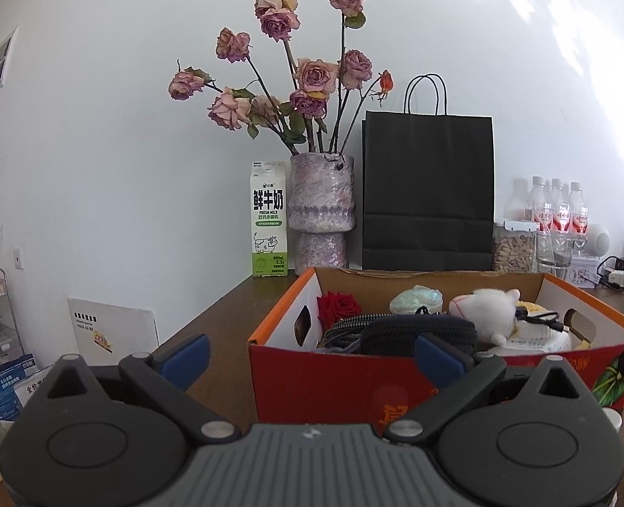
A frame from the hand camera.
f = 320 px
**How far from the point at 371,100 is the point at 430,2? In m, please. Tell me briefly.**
A string stretched from the point at 430,2 to the point at 371,100 would measure 0.329 m.

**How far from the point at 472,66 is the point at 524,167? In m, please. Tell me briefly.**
A string stretched from the point at 524,167 to the point at 472,66 would measure 0.265 m.

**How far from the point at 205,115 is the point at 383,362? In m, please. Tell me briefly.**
A string stretched from the point at 383,362 to the point at 205,115 would measure 0.735 m.

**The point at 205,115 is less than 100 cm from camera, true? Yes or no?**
yes

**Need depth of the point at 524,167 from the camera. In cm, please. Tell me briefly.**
From the lens, the point at 524,167 is about 60.9 cm away.

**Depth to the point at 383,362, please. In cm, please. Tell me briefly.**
Along the camera's viewing axis, the point at 383,362 is 17.7 cm out.

